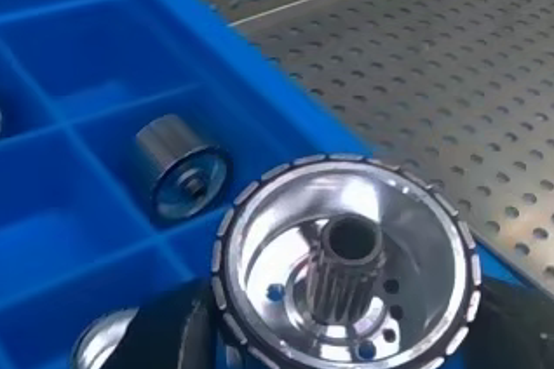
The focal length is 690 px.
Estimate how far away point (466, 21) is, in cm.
38.5
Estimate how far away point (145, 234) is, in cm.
18.7
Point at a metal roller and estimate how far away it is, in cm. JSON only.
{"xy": [349, 277], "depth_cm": 8.9}
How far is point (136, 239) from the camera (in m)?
0.192
